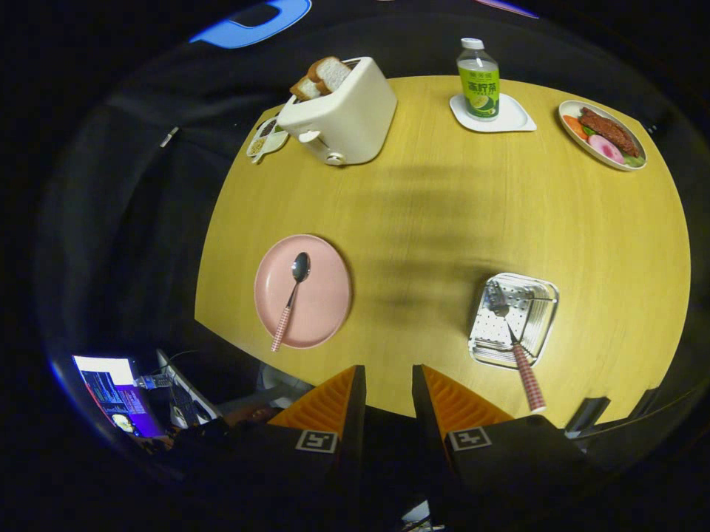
Query: Need the farther of the white toaster at (346, 111) and the pink plate at (325, 311) from the camera.
Result: The pink plate
Query: Depth to the spoon at (291, 297), please. Answer in mm.
Result: About 397 mm
Query: Compute the depth of pixel (510, 295) in camera coordinates. Answer in mm.
Result: About 251 mm
Query: How far is the spoon at (291, 297) from the pink plate at (325, 311), in mm?
Result: About 68 mm
Query: pixel (438, 384) vs pixel (359, 278), which is further away
Result: Pixel (359, 278)
Query: Which of these two is further from the camera: the white coaster at (512, 118), pixel (339, 386)?
Result: The white coaster at (512, 118)
Query: Now find how far pixel (290, 239) is from pixel (359, 278). Answer in mm.
Result: About 147 mm
